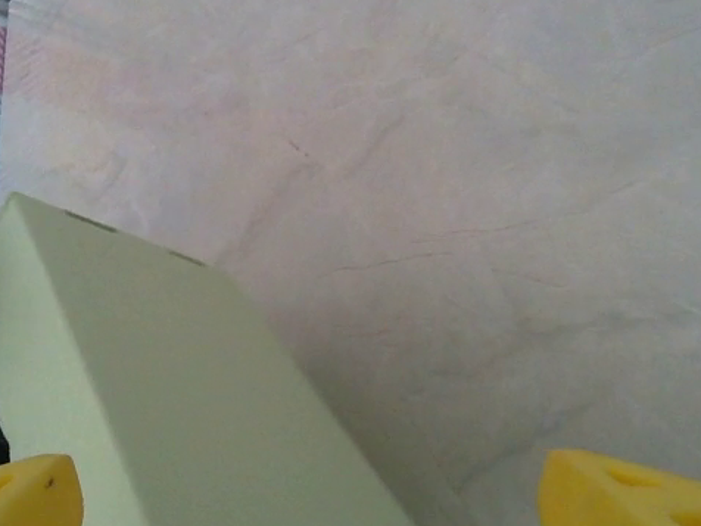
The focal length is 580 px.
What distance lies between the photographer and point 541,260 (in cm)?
21.7

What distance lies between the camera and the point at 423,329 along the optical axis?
248mm

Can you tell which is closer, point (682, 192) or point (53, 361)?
point (53, 361)

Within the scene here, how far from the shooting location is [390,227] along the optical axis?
0.862ft

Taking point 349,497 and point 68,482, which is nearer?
point 68,482

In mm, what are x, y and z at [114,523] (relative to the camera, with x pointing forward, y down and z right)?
(114, 54, -48)

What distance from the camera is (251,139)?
1.092 ft

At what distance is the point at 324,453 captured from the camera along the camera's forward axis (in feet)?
0.555

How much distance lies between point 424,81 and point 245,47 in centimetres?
13.7

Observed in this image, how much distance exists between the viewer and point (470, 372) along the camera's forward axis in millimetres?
232

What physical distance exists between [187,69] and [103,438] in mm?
318

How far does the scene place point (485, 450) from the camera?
225mm

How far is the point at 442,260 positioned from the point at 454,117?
60 millimetres

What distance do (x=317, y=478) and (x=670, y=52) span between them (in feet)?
0.566

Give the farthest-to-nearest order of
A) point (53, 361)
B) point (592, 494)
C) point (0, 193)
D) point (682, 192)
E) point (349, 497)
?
point (0, 193) > point (682, 192) > point (349, 497) > point (53, 361) > point (592, 494)

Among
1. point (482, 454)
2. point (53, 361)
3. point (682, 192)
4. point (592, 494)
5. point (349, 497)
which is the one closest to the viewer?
point (592, 494)

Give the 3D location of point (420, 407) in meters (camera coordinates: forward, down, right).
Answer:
(0.245, 0.060, 0.029)

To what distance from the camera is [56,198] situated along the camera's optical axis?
0.517 m

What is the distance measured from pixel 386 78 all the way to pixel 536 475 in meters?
0.178

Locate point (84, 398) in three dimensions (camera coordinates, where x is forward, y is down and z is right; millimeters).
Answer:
(125, 31, -60)

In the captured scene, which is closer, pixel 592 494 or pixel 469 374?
pixel 592 494

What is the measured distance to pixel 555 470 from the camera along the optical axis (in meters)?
0.092

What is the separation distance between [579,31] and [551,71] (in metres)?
0.016
